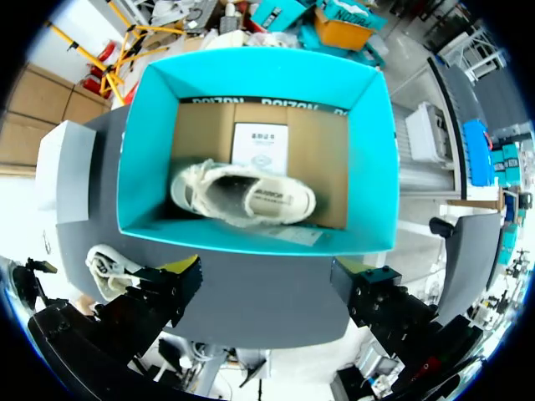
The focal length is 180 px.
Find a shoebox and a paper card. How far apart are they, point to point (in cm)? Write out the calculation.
Shoebox: at (134, 125), depth ≈ 20.3 cm
Paper card: at (260, 146), depth ≈ 34.5 cm
Gap across the image ≈ 19.6 cm
Depth gap = 34.5 - 20.3 = 14.2 cm
Distance = sqrt(gap across the image^2 + depth gap^2) = sqrt(19.6^2 + 14.2^2) = 24.2 cm
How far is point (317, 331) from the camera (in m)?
0.354
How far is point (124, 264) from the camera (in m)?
0.334
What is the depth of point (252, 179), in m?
0.294
